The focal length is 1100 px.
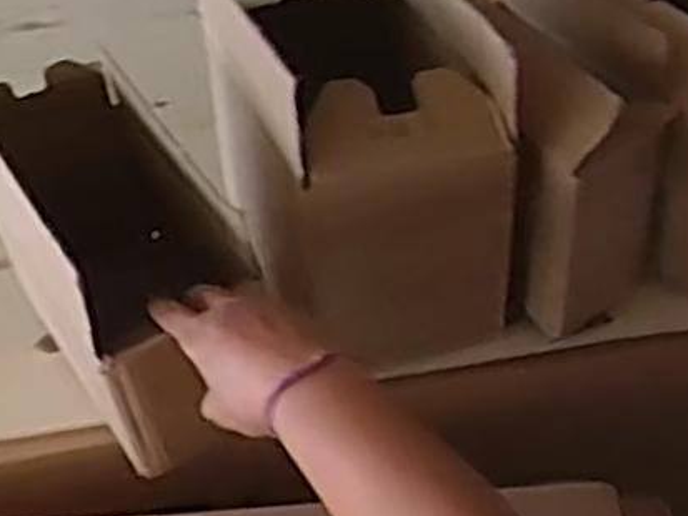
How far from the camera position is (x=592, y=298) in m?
0.733

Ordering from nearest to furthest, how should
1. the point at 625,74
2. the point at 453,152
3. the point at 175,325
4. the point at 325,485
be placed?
1. the point at 325,485
2. the point at 175,325
3. the point at 453,152
4. the point at 625,74

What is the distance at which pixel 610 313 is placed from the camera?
74.9 cm

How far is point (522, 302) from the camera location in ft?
2.424

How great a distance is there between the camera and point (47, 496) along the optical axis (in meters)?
0.728

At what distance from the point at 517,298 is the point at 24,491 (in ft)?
1.146

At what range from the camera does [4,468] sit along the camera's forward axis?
2.437 ft

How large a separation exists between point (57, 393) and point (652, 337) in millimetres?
424

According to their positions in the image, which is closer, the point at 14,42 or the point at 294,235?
the point at 294,235

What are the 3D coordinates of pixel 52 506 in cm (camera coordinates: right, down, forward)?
(-18.8, 16.1, 72.3)

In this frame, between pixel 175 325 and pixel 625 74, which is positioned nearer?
pixel 175 325

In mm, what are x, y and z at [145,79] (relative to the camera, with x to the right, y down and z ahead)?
(-181, -164, 1016)

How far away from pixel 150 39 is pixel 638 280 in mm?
534

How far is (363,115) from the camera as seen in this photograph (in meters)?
0.656

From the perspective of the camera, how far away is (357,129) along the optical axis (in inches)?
26.01

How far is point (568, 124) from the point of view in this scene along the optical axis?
0.654 meters

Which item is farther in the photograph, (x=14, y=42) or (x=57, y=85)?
(x=14, y=42)

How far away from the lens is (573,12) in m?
0.749

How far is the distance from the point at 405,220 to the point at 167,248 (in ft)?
0.749

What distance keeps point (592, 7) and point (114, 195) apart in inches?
13.69

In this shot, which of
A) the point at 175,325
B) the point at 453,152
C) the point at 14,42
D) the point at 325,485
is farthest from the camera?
the point at 14,42

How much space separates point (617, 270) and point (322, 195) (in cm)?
21.1

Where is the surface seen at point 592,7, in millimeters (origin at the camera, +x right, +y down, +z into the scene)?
(168, -170, 733)
